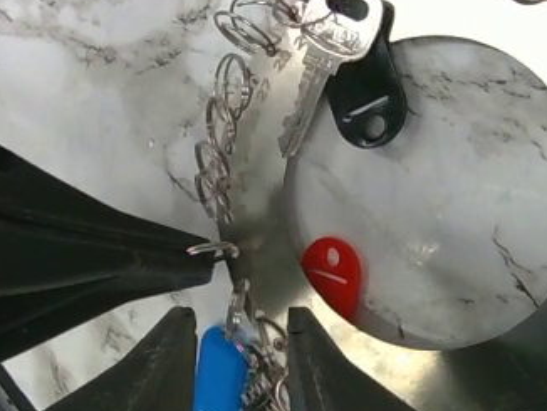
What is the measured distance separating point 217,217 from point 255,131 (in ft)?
0.112

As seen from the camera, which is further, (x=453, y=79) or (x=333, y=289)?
(x=333, y=289)

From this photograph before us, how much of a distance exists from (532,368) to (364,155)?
0.076 metres

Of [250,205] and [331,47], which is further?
[250,205]

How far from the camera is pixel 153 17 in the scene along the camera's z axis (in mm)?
251

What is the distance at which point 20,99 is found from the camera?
30.5 cm

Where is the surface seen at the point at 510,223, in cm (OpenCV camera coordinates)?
(6.3, 0.5, 17.5)

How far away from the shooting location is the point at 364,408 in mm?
86

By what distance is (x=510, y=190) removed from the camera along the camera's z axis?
0.573 ft

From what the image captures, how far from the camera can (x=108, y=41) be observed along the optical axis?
26.7 centimetres

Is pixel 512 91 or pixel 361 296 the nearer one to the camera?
pixel 512 91

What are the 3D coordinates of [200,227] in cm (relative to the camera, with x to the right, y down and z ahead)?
(-2.7, 0.8, 24.2)

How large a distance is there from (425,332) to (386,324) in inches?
0.49

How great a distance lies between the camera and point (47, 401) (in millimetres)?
308

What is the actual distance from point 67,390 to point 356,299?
164 mm

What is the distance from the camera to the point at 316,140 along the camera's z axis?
0.688ft

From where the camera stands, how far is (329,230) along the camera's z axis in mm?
209

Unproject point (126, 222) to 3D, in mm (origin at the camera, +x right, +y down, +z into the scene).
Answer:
(-42, 5, 189)

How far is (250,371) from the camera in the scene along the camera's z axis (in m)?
0.228

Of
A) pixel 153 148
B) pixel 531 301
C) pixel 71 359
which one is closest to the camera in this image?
pixel 531 301

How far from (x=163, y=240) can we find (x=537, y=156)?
0.351 feet

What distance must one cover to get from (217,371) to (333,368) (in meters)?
0.139

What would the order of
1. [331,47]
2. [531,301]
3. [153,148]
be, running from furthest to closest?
[153,148]
[331,47]
[531,301]
